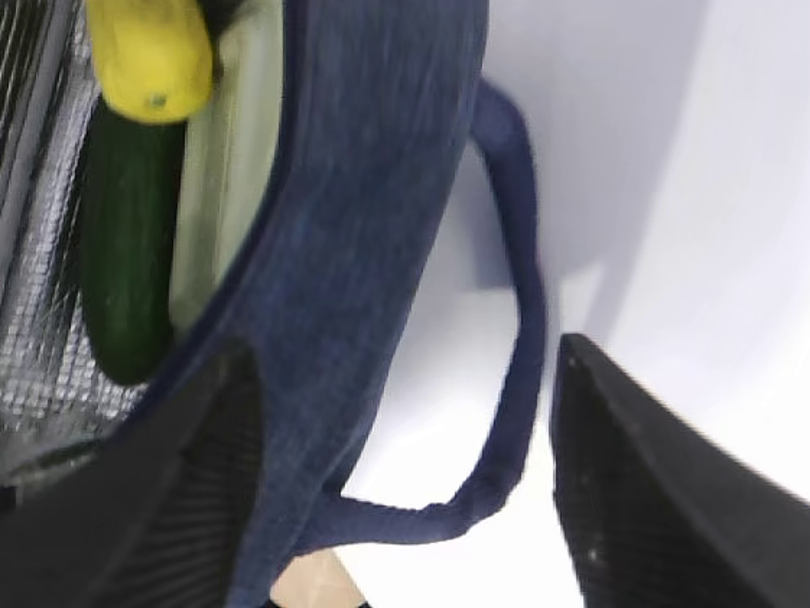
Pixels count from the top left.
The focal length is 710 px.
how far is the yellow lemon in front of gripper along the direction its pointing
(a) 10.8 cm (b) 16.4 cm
(b) 16.4 cm
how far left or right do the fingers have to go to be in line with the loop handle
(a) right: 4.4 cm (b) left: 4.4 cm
(a) right: 4.4 cm
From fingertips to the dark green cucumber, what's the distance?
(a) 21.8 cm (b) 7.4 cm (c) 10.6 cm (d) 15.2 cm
(a) 21.8 cm
